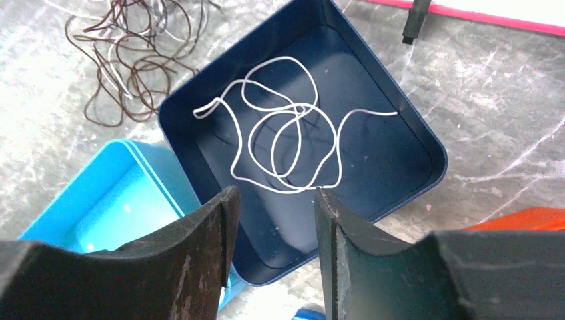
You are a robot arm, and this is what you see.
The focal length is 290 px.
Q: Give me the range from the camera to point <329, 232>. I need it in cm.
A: 9.9
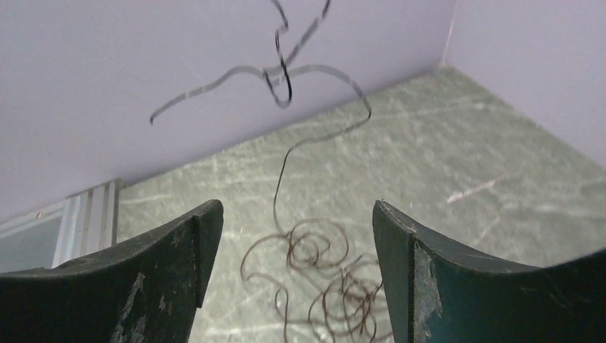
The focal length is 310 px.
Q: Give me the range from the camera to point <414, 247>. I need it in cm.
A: 9.0
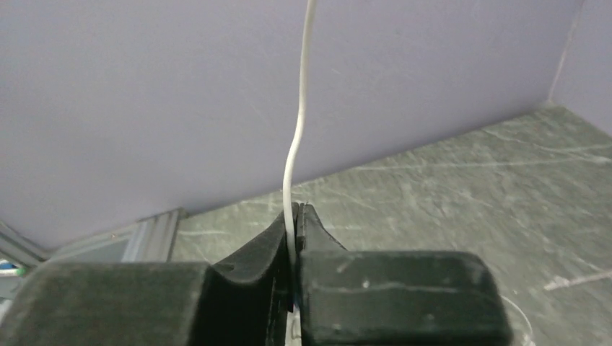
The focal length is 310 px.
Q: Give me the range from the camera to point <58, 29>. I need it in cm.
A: 38.1
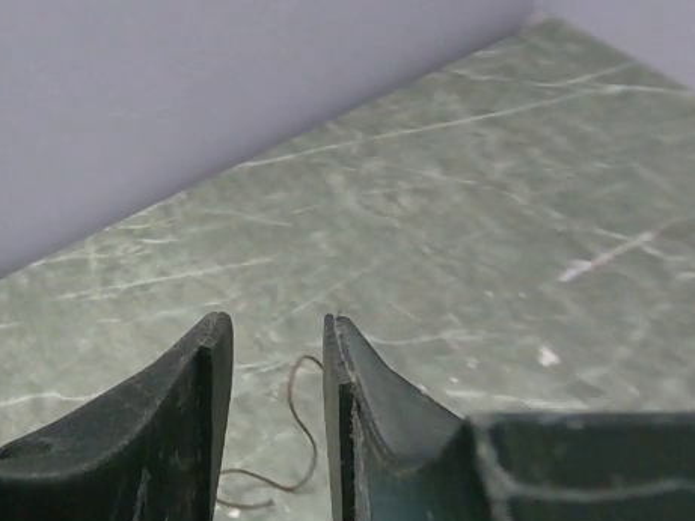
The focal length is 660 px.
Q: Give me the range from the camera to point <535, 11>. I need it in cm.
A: 71.8
